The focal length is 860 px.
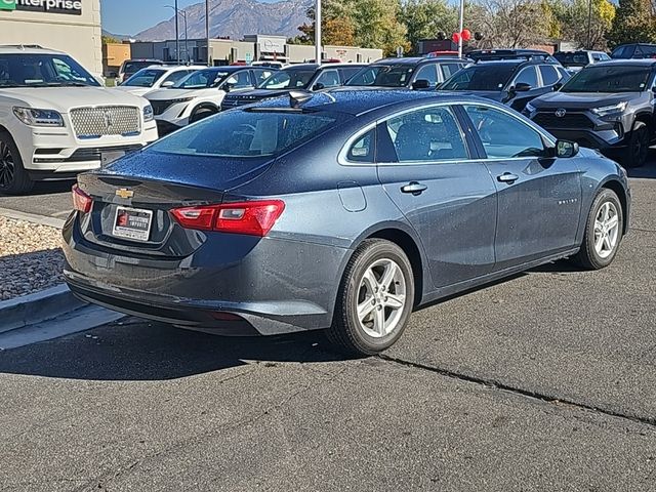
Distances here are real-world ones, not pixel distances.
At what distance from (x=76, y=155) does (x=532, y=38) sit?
58.6m

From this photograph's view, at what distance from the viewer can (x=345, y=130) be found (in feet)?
17.5

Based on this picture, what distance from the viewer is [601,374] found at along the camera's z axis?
16.1 feet

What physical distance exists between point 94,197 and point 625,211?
4727 mm

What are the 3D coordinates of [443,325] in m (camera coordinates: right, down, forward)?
(0.79, 0.54, 5.87)

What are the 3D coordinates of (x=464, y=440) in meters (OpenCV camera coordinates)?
(0.65, 0.93, 4.10)

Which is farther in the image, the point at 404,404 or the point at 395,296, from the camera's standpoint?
the point at 395,296

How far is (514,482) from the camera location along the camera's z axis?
3.69 meters

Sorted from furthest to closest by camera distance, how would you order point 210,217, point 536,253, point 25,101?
1. point 25,101
2. point 536,253
3. point 210,217

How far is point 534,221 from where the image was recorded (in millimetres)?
6449

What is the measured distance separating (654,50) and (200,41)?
128ft

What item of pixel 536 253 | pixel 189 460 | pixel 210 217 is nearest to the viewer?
pixel 189 460

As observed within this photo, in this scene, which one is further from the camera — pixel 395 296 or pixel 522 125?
pixel 522 125

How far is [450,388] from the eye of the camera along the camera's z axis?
15.6 ft

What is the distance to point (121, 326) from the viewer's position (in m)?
6.04

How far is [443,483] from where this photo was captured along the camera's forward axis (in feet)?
12.1

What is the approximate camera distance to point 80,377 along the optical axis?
5027 mm

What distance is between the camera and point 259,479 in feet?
12.3

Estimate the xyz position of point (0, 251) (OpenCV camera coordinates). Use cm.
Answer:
(-300, 5, 786)

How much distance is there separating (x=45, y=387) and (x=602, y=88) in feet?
40.5

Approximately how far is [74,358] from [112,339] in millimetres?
390

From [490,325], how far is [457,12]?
3037 inches
